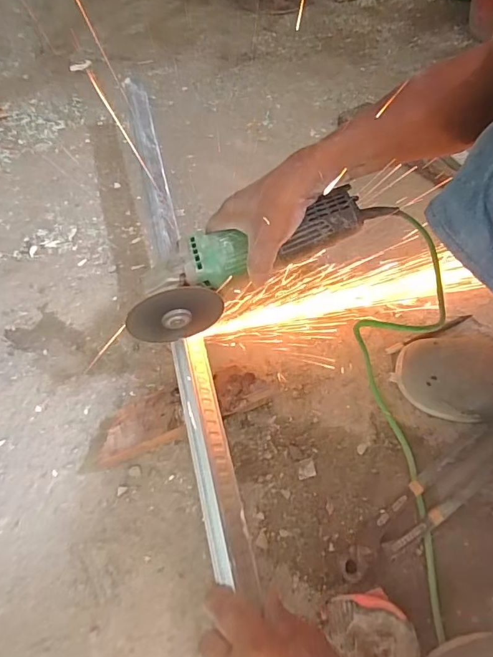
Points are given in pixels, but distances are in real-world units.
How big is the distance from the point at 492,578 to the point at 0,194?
33.13 inches

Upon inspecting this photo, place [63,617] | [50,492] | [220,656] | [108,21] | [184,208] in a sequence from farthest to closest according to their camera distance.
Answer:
[108,21], [184,208], [50,492], [63,617], [220,656]

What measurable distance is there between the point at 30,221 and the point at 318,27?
797mm

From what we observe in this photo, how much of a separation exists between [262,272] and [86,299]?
0.304 metres

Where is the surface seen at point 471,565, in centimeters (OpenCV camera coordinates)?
(23.1, 22.5, 49.0)

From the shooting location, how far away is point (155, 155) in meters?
0.674

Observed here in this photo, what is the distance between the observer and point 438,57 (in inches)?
35.59

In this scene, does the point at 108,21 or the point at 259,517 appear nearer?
the point at 259,517

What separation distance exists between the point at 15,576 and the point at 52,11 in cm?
118.8

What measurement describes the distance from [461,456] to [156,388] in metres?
0.360

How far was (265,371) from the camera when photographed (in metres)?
0.592

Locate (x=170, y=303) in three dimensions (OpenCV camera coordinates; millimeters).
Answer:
(-71, -34, 469)

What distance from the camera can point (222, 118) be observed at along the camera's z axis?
83.7cm

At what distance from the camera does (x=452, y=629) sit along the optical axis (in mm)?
473

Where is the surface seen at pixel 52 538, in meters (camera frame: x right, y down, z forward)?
(-0.186, 0.195, 0.527)

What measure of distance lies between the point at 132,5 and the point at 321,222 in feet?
3.343

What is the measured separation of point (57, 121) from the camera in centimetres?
84.1

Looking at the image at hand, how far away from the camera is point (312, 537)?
0.513 metres

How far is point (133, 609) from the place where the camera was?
496 mm

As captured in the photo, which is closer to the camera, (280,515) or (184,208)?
(280,515)

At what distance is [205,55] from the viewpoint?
962 mm

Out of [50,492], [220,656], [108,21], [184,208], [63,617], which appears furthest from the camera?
[108,21]
